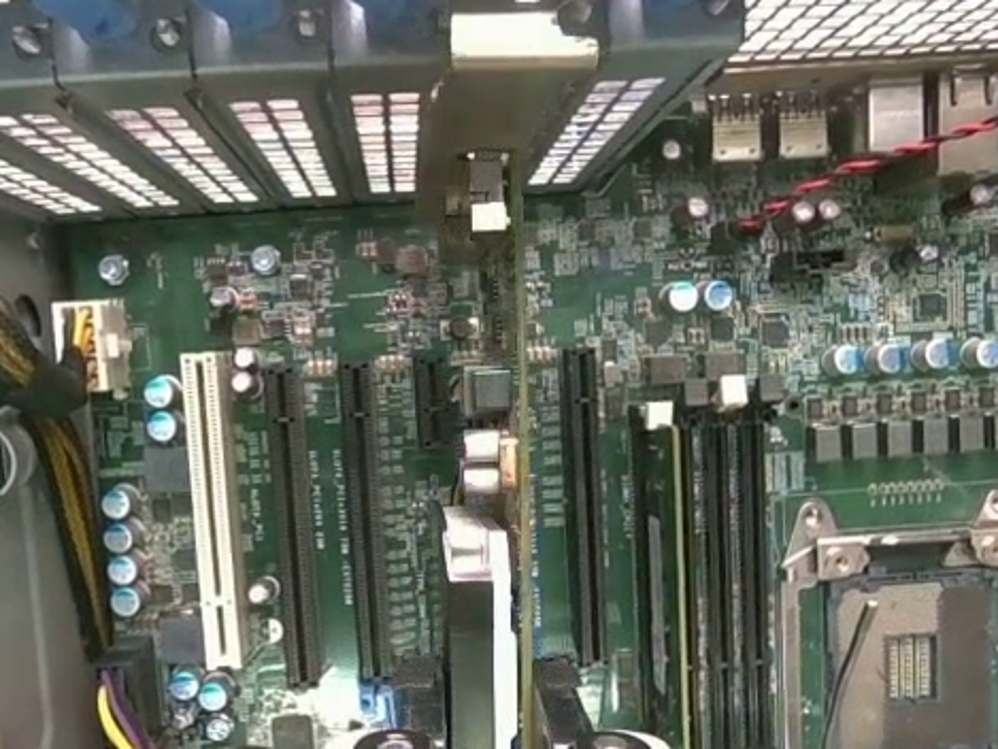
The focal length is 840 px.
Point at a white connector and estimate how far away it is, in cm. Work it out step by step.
Pixel: (209, 484)
Edge pixels: (202, 352), (230, 667)
Span in the image = sqrt((230 - 202)^2 + (667 - 352)^2) = 316 px
Physical span ≈ 8.5 cm
Depth = focal length * physical span / span in the image = 840 * 8.5 / 316 = 22.6 cm
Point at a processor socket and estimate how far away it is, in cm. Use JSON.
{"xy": [907, 654], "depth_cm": 24.5}
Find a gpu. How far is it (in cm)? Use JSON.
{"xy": [481, 622], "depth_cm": 13.7}
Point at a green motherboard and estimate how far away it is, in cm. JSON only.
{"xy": [375, 288], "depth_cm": 23.4}
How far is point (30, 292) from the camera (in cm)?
21.6
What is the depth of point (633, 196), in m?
0.235
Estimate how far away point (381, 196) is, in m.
0.224
